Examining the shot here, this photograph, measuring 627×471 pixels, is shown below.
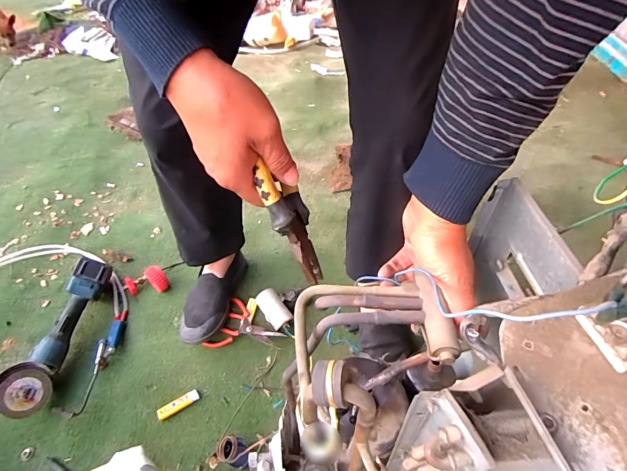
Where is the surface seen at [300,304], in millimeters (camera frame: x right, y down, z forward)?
(-15, 75, 389)

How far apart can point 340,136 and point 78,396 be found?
1162 mm

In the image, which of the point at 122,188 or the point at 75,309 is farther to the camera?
the point at 122,188

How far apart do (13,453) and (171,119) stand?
2.348ft

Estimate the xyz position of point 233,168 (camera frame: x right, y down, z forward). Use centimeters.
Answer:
(-6.9, -5.7, 30.0)

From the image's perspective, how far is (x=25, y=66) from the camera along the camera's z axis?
200.7cm

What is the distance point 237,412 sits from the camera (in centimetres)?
70.6

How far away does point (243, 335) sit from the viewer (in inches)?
32.09

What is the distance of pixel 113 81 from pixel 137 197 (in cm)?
107.2

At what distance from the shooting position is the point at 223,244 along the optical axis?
783 millimetres

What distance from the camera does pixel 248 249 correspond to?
3.316 feet

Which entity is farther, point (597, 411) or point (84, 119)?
point (84, 119)

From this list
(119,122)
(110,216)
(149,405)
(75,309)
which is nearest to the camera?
(149,405)

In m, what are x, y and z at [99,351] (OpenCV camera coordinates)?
(-0.473, 0.255, 0.756)

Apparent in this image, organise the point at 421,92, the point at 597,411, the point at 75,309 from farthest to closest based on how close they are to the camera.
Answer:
the point at 75,309
the point at 421,92
the point at 597,411

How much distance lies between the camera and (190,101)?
0.283 metres

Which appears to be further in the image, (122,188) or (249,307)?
(122,188)

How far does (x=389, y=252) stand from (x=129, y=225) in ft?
2.849

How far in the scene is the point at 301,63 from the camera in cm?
193.3

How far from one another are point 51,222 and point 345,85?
1.317m

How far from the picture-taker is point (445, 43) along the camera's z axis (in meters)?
0.423

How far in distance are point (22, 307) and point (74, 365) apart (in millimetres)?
267

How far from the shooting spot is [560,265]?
30.4 centimetres
